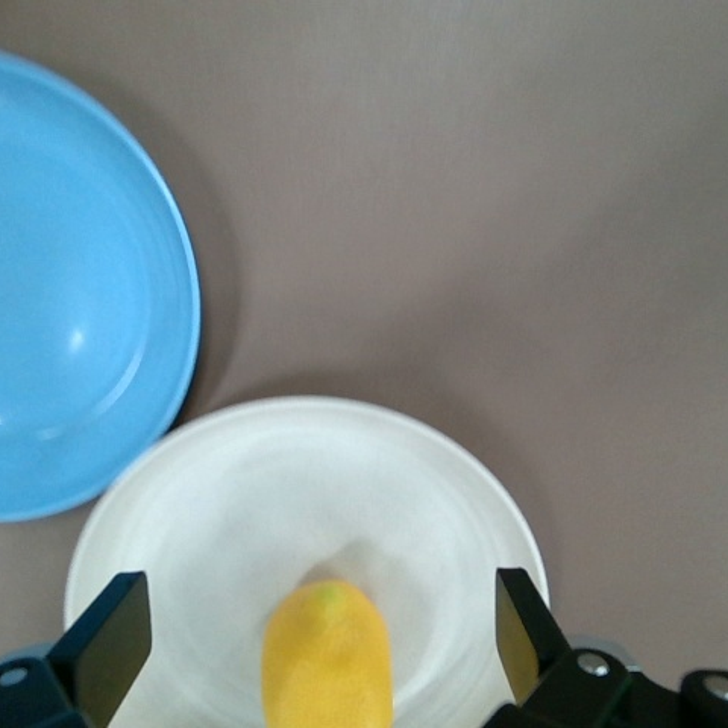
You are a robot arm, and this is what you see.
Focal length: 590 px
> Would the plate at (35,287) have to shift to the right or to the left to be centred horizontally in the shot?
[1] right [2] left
1
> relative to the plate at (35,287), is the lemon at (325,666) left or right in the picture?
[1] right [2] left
1
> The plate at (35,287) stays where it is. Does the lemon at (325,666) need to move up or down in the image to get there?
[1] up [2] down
1
